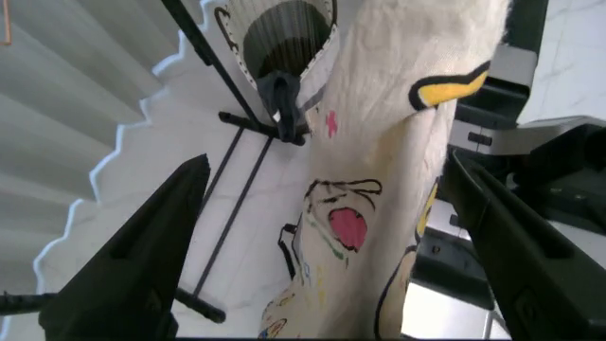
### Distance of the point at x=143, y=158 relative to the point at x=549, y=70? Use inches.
~67.4 inches

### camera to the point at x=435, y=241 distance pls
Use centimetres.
The point at x=435, y=241 sits about 33.9 centimetres away.

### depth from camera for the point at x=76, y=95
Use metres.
Close to 1.177 metres.

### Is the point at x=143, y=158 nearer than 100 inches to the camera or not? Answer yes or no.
Yes

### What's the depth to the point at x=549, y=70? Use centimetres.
118.2 centimetres from the camera.

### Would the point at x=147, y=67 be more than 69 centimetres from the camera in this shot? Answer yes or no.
Yes

